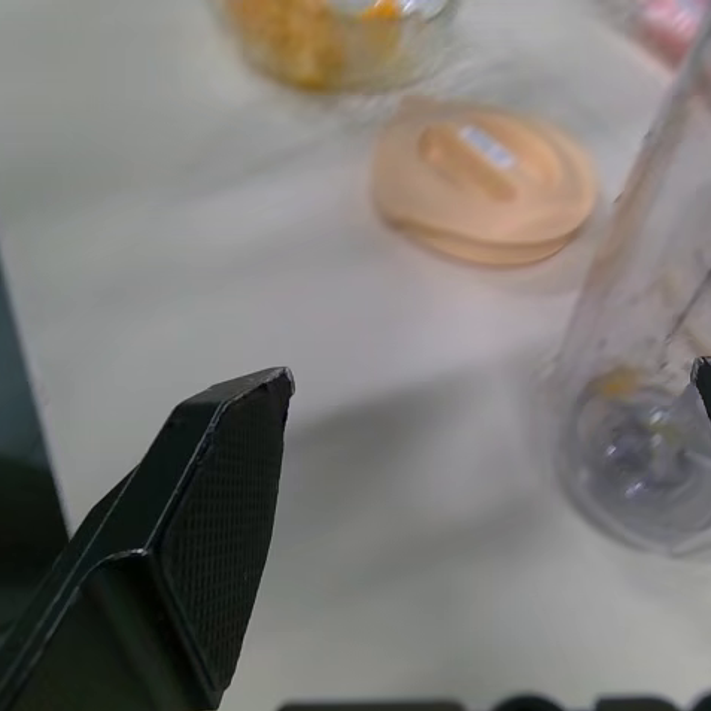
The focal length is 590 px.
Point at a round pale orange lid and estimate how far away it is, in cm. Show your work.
Location: (488, 185)
Endpoints: (376, 154), (589, 215)
Apparent size = √((589 - 376)² + (215 - 154)²) = 222 px
Actual size ≈ 12.3 cm
Distance from the camera = focal length × actual size / apparent size = 590 × 12.3 / 222 = 32.7 cm
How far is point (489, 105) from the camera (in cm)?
39.6
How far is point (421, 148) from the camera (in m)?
0.325
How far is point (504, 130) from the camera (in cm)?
34.0
